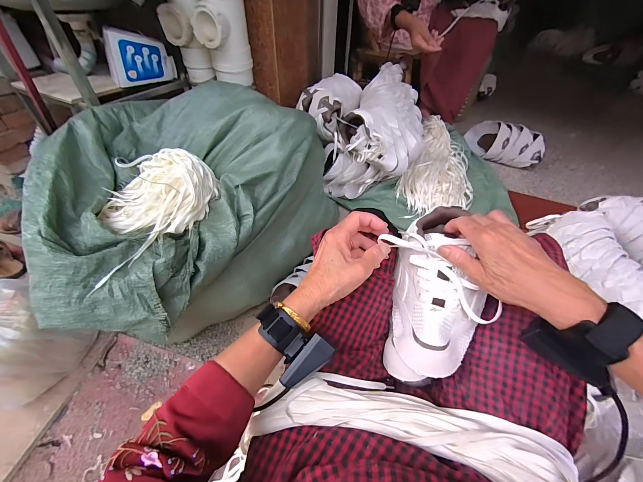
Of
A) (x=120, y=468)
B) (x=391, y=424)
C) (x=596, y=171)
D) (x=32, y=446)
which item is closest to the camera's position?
(x=120, y=468)

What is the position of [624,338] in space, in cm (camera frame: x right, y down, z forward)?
(24.3, 7.8, 22.1)

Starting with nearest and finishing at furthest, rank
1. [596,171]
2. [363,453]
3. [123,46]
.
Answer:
1. [363,453]
2. [123,46]
3. [596,171]

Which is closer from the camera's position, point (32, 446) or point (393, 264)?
point (393, 264)

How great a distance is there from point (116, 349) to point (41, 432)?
20.2 cm

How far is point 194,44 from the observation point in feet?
2.556

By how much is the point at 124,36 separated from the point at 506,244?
1.054m

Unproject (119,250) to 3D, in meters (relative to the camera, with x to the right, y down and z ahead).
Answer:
(-0.390, 0.018, 0.531)

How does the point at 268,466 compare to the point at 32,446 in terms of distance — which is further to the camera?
the point at 32,446

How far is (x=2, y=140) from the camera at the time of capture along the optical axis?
1.002 m

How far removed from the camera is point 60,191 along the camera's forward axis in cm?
56.8

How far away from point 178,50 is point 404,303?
1.018 metres

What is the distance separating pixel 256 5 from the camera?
76.8 centimetres

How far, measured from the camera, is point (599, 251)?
0.596m

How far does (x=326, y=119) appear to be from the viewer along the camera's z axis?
79.3cm

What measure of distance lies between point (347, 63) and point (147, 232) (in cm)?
120.3

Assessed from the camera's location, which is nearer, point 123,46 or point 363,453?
point 363,453

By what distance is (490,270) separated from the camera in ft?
0.973

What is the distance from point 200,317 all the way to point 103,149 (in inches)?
19.48

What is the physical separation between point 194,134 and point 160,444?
74.6 centimetres

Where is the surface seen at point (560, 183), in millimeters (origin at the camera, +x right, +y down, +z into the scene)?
(922, -220, 1063)

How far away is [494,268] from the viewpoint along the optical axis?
29.3cm

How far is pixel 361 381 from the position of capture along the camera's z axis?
35.8 centimetres
